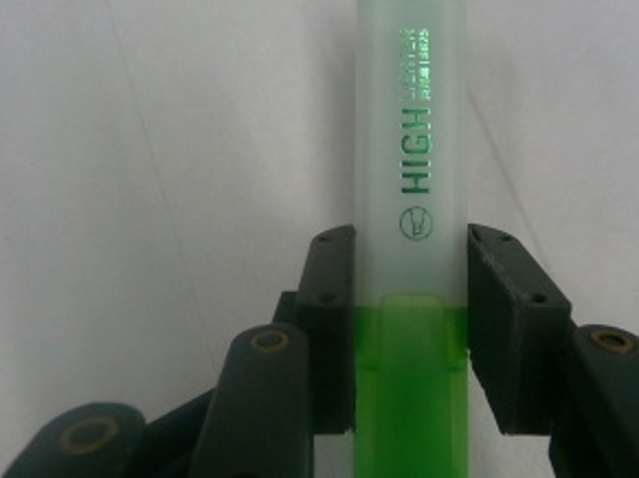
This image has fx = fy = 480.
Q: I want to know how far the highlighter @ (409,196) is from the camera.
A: Around 8.4 cm
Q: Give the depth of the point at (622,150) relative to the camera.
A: Around 12.9 cm
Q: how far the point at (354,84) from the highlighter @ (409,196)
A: Around 6.7 cm
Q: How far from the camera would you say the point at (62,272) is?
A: Around 13.6 cm
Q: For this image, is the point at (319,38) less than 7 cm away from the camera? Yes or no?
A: No
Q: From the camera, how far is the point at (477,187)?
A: Around 13.1 cm
